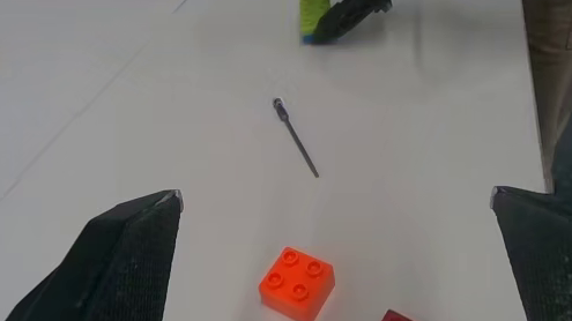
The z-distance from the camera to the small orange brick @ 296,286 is 24.4 centimetres.
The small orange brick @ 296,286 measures 3.3 centimetres across.
